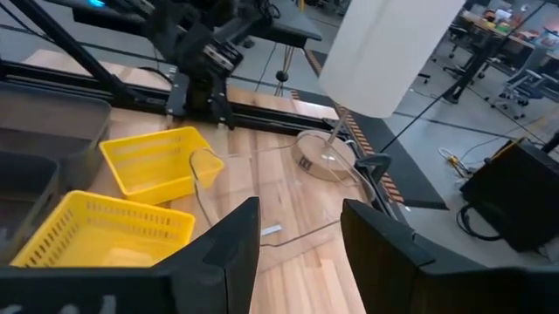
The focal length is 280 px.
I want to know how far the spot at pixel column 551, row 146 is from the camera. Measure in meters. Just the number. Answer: 2.697
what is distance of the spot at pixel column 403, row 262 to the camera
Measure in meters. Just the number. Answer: 0.063
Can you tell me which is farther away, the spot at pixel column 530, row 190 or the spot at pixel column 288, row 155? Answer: spot at pixel column 530, row 190
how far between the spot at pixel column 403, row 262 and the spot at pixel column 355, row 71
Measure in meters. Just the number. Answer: 0.434
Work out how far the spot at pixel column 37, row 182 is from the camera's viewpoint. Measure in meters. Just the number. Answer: 0.348
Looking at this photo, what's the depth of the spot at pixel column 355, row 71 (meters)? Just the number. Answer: 0.453
